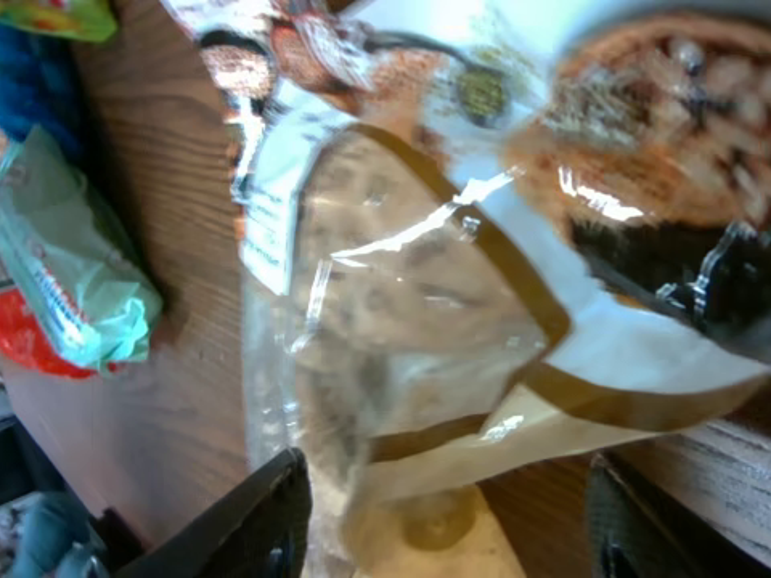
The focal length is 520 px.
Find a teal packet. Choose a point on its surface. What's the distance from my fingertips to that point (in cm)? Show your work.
Where the fingertips would meet: at (444, 478), depth: about 9.5 cm
Teal packet: at (90, 294), depth: about 23.4 cm
Forward = object depth - fingertip depth = 23.4 - 9.5 = 13.9 cm
Right of the fingertips: about -16.0 cm
Down from the fingertips: about -3.1 cm
Total distance = sqrt(forward^2 + right^2 + down^2) = sqrt(13.9^2 + (-16.0)^2 + (-3.1)^2) = 21.4 cm
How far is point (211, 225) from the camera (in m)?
0.213
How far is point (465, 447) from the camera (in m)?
0.121
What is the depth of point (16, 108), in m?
0.242
